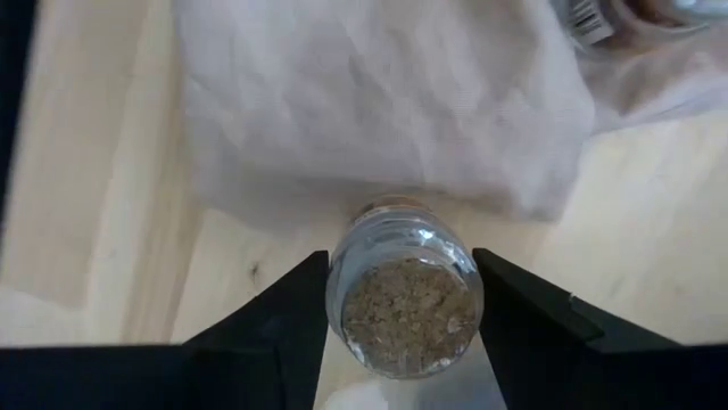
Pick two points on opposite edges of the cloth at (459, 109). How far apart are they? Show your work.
Real span ~ 18.5 cm
Endpoints: (185, 109), (696, 109)
Span in the image = 696 - 185 = 511 px
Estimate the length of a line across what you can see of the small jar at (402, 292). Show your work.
Real span ~ 3.6 cm
Endpoints: (348, 346), (457, 238)
Span in the image = sqrt((457 - 348)**2 + (346 - 238)**2) = 153 px
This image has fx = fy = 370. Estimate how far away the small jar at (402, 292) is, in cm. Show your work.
Depth = focal length * real span / span in the image = 370 * 3.6 / 153 = 8.7 cm
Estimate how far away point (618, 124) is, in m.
0.13
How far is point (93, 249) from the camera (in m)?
0.17
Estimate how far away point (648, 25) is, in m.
0.10
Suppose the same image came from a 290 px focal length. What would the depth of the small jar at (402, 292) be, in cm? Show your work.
Depth = focal length * real span / span in the image = 290 * 3.6 / 153 = 6.8 cm
